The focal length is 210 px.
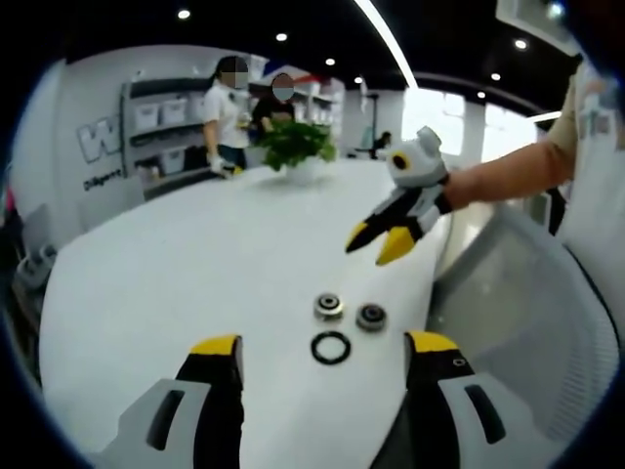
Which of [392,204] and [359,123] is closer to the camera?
[392,204]

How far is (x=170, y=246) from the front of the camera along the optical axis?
431mm

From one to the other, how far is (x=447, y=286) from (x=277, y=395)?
1.038ft

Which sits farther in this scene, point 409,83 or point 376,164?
point 409,83

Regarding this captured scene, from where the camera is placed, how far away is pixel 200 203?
2.357 ft

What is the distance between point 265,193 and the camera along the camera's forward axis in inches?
30.94

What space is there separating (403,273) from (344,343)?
0.186 meters

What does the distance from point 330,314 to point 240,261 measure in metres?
0.219

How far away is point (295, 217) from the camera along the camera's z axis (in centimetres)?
57.2

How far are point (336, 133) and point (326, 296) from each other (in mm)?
4480

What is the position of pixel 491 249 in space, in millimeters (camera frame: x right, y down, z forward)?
(261, 15, 234)

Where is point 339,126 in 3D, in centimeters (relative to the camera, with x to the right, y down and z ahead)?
(44.1, -249.1, 406.5)

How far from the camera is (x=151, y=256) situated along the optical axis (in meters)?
0.390

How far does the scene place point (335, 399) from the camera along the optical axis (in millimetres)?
169

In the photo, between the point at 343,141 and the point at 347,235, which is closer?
the point at 347,235

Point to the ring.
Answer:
[330,347]

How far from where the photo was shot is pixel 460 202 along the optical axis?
0.840 feet

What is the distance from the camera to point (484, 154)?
11.344 ft
